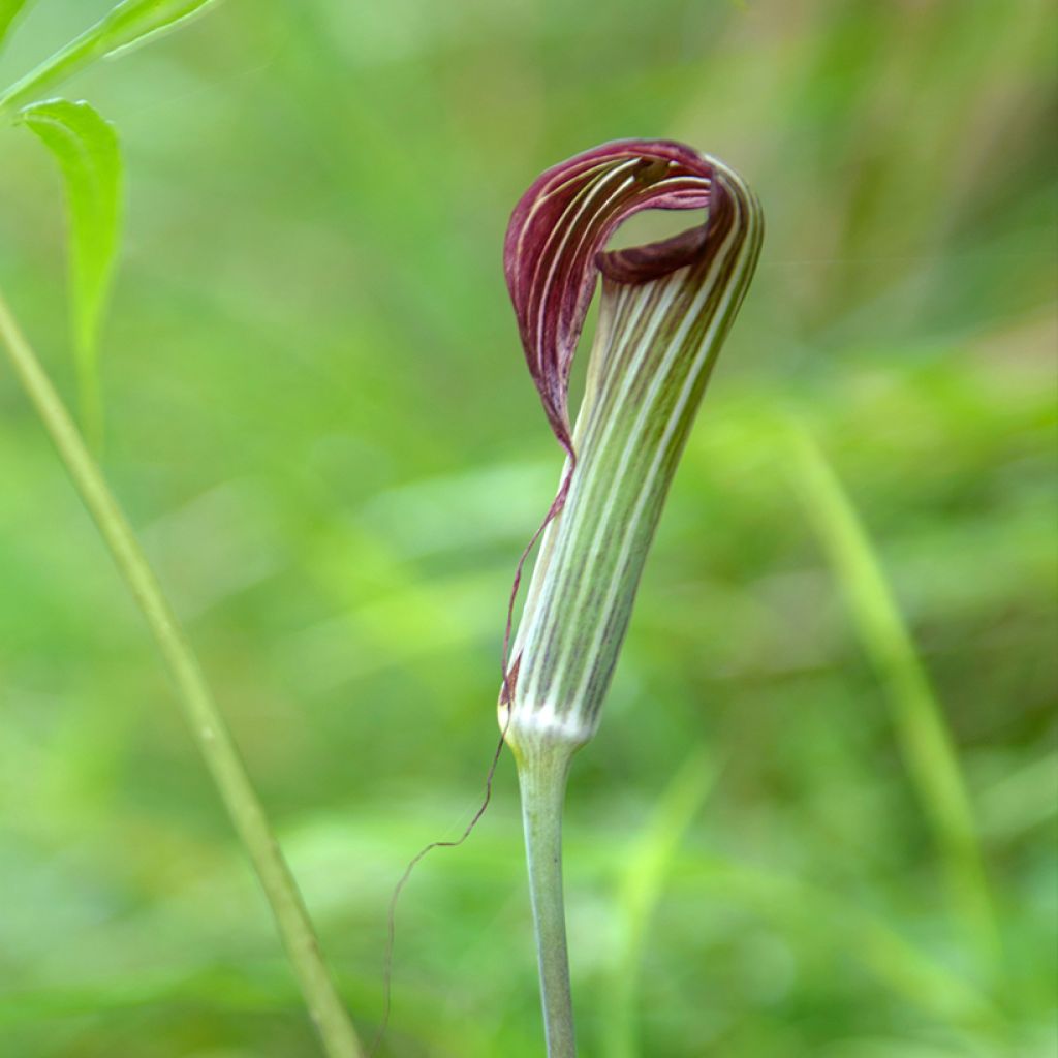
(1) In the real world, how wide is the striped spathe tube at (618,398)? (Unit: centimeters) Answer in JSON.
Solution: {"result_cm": 2.9}
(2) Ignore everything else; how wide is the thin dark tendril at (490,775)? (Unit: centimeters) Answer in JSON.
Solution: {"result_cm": 0.1}
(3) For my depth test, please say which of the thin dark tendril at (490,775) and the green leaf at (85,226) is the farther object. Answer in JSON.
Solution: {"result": "green leaf"}
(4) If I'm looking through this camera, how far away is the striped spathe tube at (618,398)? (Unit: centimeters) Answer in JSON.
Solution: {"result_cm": 35.2}
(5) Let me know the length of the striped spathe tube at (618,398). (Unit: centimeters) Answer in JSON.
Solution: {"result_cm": 11.2}
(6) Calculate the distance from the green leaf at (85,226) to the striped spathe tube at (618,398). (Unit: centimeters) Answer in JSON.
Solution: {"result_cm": 12.4}
